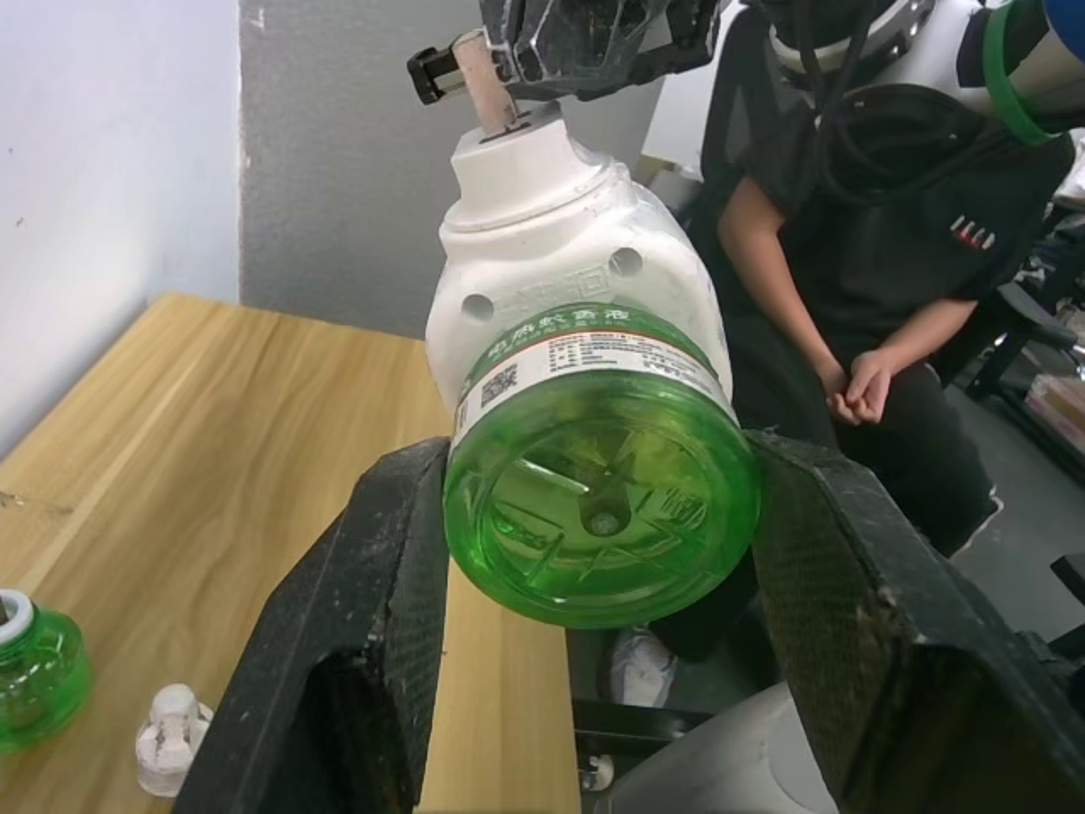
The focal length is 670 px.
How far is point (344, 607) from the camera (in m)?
0.062
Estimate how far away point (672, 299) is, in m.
0.104
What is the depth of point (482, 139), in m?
0.111
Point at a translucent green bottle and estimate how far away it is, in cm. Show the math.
Pixel: (600, 484)
Opposite edges: (601, 306), (601, 626)
Span in pixels = 626 - 306 = 320 px
Real span ≈ 4.7 cm
Distance = focal length * real span / span in pixels = 670 * 4.7 / 320 = 9.8 cm
